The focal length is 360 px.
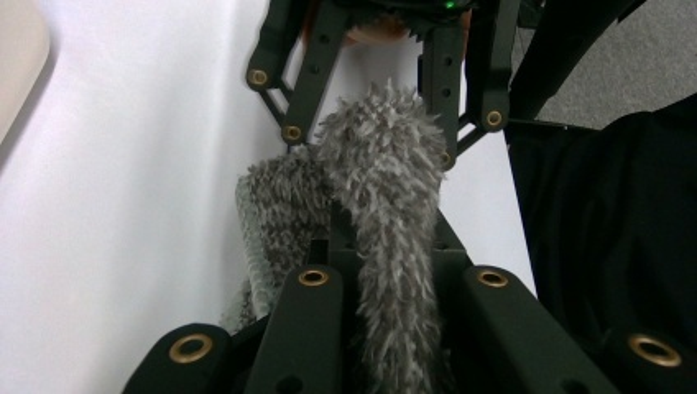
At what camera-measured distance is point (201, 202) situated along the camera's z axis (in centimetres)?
18.1

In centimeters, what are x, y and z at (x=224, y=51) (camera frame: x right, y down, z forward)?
(-7.4, -8.7, 21.1)

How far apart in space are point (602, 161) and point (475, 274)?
0.294 meters

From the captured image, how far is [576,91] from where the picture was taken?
1.093 meters

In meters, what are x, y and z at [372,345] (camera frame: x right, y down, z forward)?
(0.004, 0.027, 0.066)

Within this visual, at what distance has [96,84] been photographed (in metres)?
0.196

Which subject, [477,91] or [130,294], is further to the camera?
[130,294]

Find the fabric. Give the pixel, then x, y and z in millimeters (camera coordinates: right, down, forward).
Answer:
(387, 247), at (7, 10, 70)

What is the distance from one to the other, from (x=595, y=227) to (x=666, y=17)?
148.8 centimetres

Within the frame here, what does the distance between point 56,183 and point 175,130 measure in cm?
6.1

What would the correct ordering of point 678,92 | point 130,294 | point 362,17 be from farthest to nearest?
point 678,92
point 130,294
point 362,17

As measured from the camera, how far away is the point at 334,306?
6.1cm

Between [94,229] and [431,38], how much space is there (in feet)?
0.570

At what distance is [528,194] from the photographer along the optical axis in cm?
30.8

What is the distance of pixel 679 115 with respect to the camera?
27.7cm

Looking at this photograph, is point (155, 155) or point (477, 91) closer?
point (477, 91)

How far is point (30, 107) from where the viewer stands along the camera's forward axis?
0.614 feet

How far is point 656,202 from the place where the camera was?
0.250 meters
